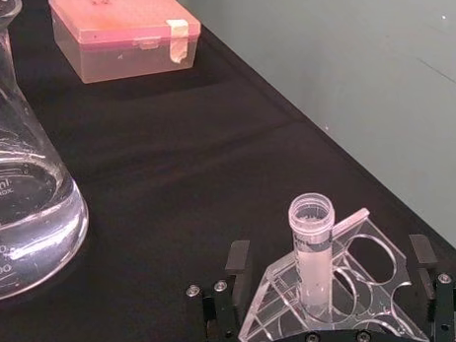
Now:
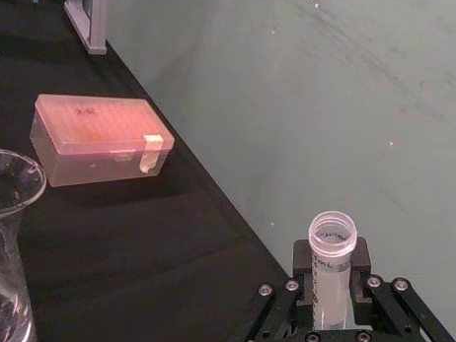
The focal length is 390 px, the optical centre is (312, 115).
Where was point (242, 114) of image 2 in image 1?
[278, 20]
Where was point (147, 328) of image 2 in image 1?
[201, 202]
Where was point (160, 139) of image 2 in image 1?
[185, 24]
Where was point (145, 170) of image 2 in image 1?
[177, 60]
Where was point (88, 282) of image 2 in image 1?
[134, 164]
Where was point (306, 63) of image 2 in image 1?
out of view
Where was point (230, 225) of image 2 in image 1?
[276, 107]
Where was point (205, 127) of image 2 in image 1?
[244, 42]
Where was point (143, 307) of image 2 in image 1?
[194, 184]
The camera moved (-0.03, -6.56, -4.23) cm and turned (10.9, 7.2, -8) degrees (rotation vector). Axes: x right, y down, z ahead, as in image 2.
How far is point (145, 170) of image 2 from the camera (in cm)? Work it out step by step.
Same point in image 1: (177, 60)
Lens distortion: small
Without the rotation = (177, 60) rotated by (-10.9, -7.2, 8) degrees = (126, 111)
Parallax in y = 111 - 170 = -59 px
Pixels from centre = 111 - 115 = -4 px
Depth = (focal length * move down - pixels from centre * move ahead) / parallax = (390 * (-6.56) - (-4) * (-4.23)) / (-59) = (-2558.4 - 16.92) / (-59) = -2575.32 / (-59) = 43.6 cm
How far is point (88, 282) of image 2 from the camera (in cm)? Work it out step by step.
Same point in image 1: (134, 164)
Lens distortion: small
Without the rotation = (134, 164) rotated by (-10.9, -7.2, 8) degrees = (51, 216)
Parallax in y = 216 - 282 = -66 px
Pixels from centre = 216 - 115 = 101 px
Depth = (focal length * move down - pixels from centre * move ahead) / parallax = (390 * (-6.56) - 101 * (-4.23)) / (-66) = (-2558.4 - (-427.23)) / (-66) = -2131.17 / (-66) = 32.3 cm
